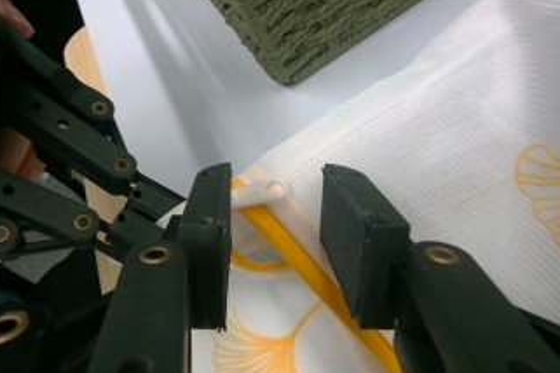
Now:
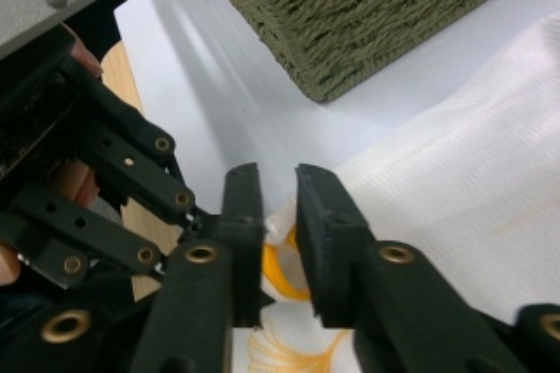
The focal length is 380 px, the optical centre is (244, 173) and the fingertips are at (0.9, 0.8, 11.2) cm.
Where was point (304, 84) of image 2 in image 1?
[269, 66]
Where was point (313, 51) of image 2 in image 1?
[276, 31]
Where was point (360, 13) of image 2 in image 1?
out of view
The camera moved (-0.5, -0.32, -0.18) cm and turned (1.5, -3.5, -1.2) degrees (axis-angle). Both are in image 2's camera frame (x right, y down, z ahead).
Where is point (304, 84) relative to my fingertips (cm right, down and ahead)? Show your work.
Same point in image 1: (269, 66)
Lens distortion: small
Corrected for the turn = (269, 66) rotated by (-1.5, 3.5, 1.2) degrees = (294, 77)
Disparity in x = 294 - 304 = -10 px
Pixels from centre = 294 - 244 = 50 px
Depth = (focal length * move right - pixels from centre * move ahead) / disparity = (380 * (-0.5) - 50 * (-0.18)) / (-10) = (-190 - (-9)) / (-10) = -181 / (-10) = 18.1 cm
Right of the camera = (x - centre x) * depth / focal length = (304 - 244) * 18.1 / 380 = 2.9 cm
Down from the camera = (y - centre y) * depth / focal length = (84 - 173) * 18.1 / 380 = -4.2 cm
Offset = (right, down, depth) - fingertips = (2.9, -4.2, 18.1) - (0.9, 0.8, 11.2) = (2.0, -5.0, 6.9) cm
Would the fingertips close on that exact spot? no
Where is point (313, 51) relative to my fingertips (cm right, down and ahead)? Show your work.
Same point in image 1: (276, 31)
Lens distortion: small
Corrected for the turn = (276, 31) rotated by (-1.5, 3.5, 1.2) degrees = (302, 42)
Disparity in x = 302 - 313 = -11 px
Pixels from centre = 302 - 244 = 58 px
Depth = (focal length * move right - pixels from centre * move ahead) / disparity = (380 * (-0.5) - 58 * (-0.18)) / (-11) = (-190 - (-10.44)) / (-11) = -179.56 / (-11) = 16.3 cm
Right of the camera = (x - centre x) * depth / focal length = (313 - 244) * 16.3 / 380 = 3.0 cm
Down from the camera = (y - centre y) * depth / focal length = (51 - 173) * 16.3 / 380 = -5.2 cm
Offset = (right, down, depth) - fingertips = (3.0, -5.2, 16.3) - (0.9, 0.8, 11.2) = (2.1, -6.0, 5.1) cm
Would the fingertips close on that exact spot? no
